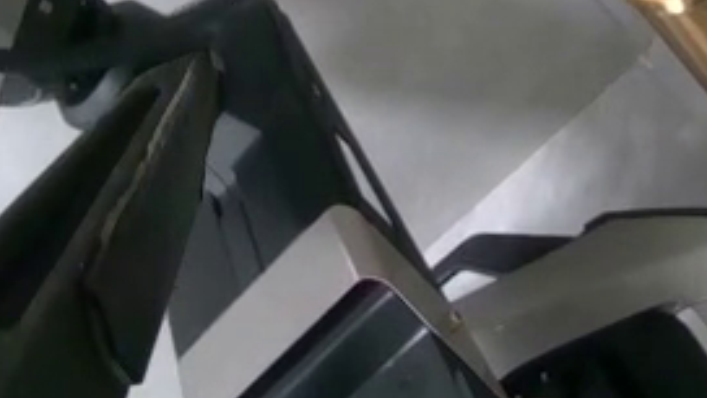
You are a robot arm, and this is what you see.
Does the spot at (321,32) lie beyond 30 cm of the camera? yes
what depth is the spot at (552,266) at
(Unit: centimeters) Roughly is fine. Somewhere near 78 cm.
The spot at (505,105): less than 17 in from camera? no
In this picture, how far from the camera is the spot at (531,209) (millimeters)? I'd say 949 mm.
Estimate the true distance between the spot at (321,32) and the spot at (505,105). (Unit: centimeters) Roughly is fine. 23 cm
